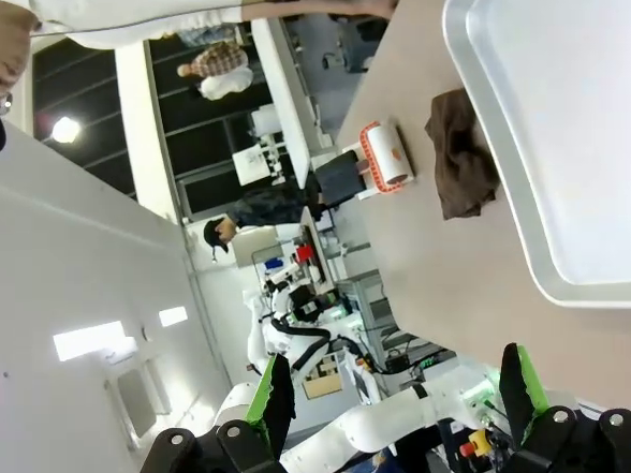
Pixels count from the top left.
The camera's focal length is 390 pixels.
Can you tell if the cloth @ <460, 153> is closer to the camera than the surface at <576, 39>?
No
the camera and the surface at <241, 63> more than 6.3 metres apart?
No
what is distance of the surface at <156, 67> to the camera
570.4 centimetres
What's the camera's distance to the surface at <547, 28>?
27.4 centimetres
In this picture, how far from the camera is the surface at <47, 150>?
245.4 centimetres
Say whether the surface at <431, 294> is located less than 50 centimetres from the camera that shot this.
No
